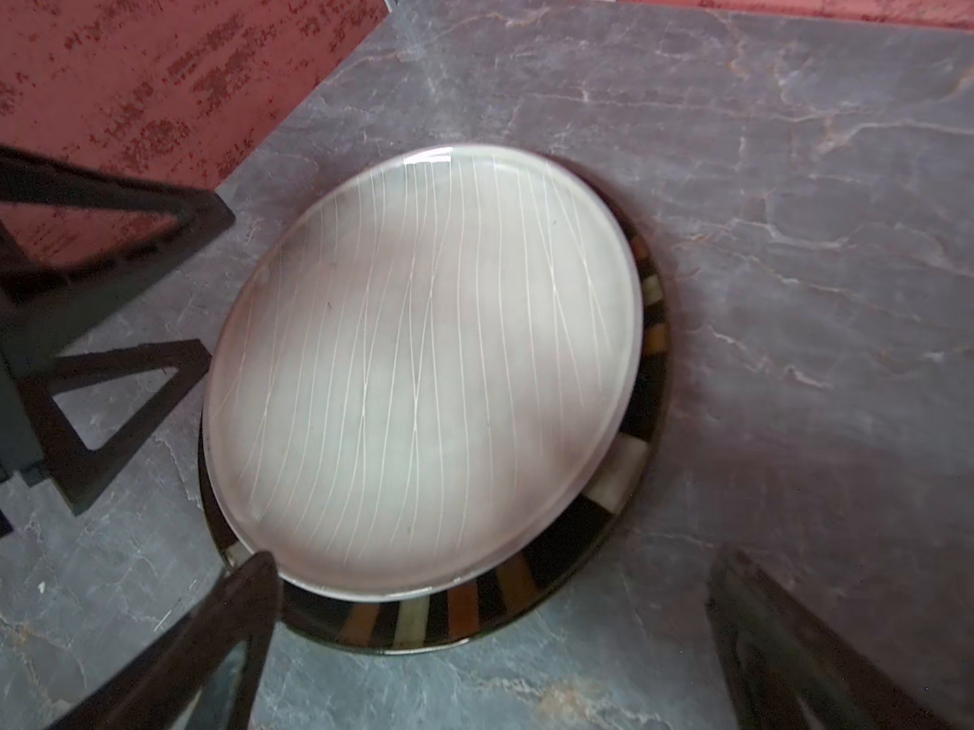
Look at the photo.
I need the distance between the fingertips and the white ribbed plate @ <427, 353>. Round it. Reply in plain English. Answer: It's 5 inches.
